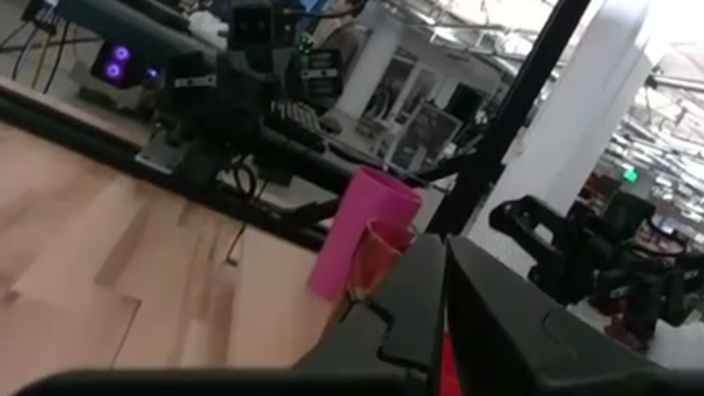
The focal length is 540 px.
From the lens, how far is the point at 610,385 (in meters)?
0.04

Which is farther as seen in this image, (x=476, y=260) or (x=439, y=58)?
(x=439, y=58)

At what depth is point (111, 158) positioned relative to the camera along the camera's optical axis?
73.5 cm

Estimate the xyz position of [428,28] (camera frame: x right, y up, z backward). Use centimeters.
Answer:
(79.7, 176.0, -543.9)

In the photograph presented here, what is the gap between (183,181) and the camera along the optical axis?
0.76 m

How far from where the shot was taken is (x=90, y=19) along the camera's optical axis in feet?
3.39

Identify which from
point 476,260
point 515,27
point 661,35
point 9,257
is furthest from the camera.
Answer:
point 515,27

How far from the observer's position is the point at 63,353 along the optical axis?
1.271 feet

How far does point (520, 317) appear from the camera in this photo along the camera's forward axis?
0.07 meters

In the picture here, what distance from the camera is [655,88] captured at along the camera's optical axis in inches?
205.35

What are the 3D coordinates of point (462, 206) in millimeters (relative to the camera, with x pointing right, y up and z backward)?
(171, -12, -815)

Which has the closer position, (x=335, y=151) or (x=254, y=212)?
(x=254, y=212)

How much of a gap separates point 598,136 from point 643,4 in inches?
41.37

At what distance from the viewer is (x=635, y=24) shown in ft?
12.35

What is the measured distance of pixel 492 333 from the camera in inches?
2.79

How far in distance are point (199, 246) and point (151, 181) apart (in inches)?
6.37

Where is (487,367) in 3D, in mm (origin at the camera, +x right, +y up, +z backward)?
(19, -23, -75)

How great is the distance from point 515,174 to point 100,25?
349.9cm

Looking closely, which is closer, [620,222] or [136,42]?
[620,222]

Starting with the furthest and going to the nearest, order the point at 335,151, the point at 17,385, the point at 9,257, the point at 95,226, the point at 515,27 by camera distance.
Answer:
the point at 515,27 > the point at 335,151 > the point at 95,226 > the point at 9,257 > the point at 17,385

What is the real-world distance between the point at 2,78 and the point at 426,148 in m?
3.98

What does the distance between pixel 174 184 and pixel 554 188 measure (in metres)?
3.62

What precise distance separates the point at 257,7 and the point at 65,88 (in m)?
3.38
